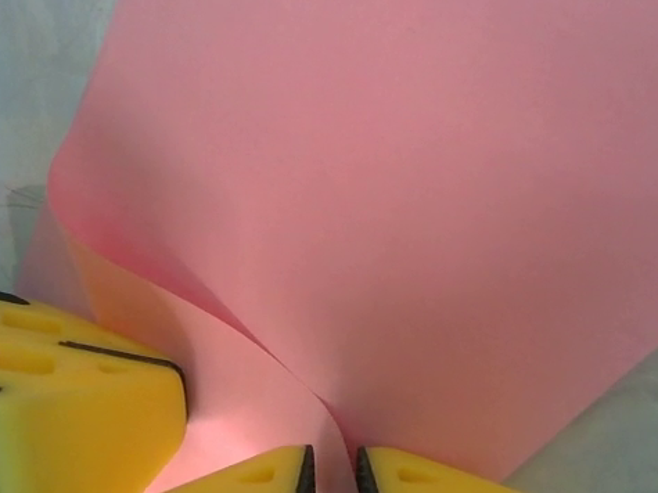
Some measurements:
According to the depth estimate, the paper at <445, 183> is 8 centimetres from the camera.
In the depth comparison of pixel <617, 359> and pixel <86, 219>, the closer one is pixel <617, 359>.
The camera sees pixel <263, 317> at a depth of 9 centimetres.
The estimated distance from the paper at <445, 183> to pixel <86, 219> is 7 centimetres.
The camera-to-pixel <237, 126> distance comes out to 9 centimetres.
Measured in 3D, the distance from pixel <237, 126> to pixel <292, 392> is 5 centimetres.
